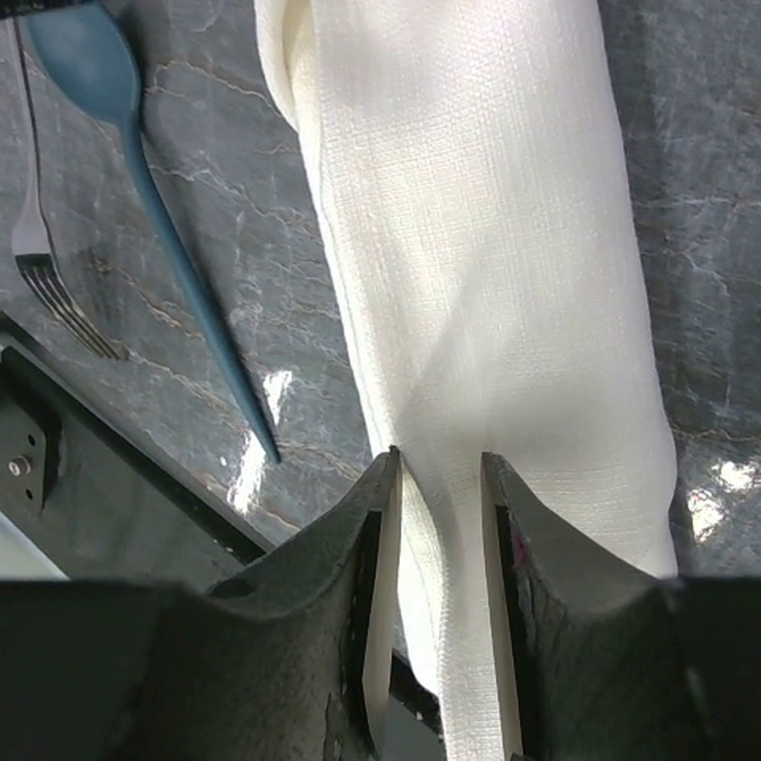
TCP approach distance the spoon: 9 centimetres
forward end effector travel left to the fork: 11 centimetres
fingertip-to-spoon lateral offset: 9 centimetres left
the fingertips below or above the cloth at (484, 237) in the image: below
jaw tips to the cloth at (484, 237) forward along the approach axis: 4 centimetres
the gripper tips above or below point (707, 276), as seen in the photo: below
